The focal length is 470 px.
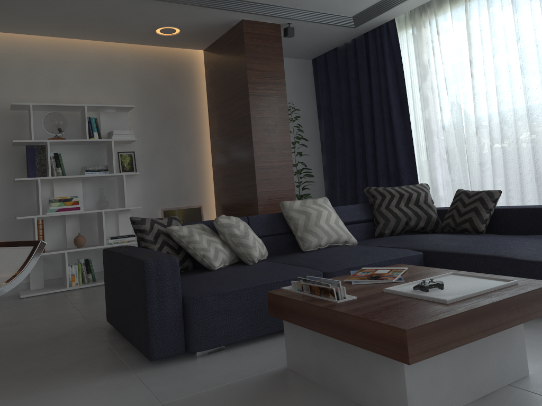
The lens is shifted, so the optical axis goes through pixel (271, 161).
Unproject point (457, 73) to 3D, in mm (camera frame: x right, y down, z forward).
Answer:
(1876, -882, 4700)

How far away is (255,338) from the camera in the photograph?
250cm

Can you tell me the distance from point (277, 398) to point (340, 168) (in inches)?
175

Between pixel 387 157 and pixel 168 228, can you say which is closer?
pixel 168 228

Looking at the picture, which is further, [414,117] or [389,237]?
[414,117]

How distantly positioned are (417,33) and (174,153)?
3.01m

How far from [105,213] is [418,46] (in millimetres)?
3775

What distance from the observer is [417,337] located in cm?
136

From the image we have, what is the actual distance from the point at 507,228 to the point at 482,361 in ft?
7.02

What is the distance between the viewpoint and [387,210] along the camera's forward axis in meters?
3.97

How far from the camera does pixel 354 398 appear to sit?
166 cm

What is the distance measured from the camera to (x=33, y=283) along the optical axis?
4.56m

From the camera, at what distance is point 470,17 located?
438cm

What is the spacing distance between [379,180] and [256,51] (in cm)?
203

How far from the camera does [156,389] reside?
192 centimetres

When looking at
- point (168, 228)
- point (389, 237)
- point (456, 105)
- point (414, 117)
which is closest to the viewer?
point (168, 228)

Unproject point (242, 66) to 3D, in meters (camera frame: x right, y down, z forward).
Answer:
(-0.29, -0.97, 4.79)

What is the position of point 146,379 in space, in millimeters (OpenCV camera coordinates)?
(-543, 954, 2044)

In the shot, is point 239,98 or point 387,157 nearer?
point 239,98

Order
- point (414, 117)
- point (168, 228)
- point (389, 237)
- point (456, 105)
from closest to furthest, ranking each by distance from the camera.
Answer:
point (168, 228), point (389, 237), point (456, 105), point (414, 117)

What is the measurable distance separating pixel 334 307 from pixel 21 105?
399 cm

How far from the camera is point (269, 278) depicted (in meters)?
2.53

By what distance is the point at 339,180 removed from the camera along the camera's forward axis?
19.8ft
